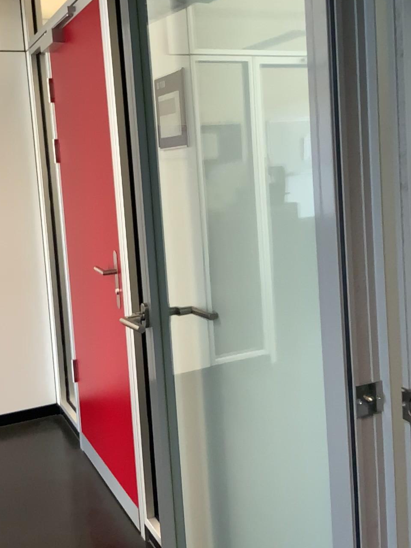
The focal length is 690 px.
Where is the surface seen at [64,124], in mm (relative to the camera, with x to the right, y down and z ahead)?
(-657, -696, 3169)

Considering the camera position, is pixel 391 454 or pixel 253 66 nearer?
pixel 391 454

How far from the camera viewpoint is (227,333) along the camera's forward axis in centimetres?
179

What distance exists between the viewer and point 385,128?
1.10 metres

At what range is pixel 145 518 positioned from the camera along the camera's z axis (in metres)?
2.03

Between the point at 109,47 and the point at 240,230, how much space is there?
62 centimetres

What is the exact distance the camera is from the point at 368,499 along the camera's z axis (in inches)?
45.1

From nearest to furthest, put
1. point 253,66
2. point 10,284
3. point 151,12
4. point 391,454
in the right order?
1. point 391,454
2. point 253,66
3. point 151,12
4. point 10,284

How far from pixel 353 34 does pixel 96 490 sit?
261 cm

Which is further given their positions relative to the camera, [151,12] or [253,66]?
[151,12]

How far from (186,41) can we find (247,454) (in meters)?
1.08

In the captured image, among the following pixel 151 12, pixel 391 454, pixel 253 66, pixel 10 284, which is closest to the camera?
pixel 391 454

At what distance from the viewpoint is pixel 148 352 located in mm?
1860

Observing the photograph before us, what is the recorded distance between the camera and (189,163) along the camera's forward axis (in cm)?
187

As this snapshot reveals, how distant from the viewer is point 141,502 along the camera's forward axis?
6.82 feet

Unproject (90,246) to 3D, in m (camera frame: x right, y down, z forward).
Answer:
(-0.53, -0.13, 3.15)

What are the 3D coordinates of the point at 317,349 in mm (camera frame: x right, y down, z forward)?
(226, 150, 1400)

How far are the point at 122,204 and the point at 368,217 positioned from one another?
2.94ft

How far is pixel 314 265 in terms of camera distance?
1362mm

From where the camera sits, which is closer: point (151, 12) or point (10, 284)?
point (151, 12)

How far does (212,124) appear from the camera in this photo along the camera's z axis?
1.71 m

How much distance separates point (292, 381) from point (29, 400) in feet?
9.63

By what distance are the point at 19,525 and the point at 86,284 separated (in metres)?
1.05
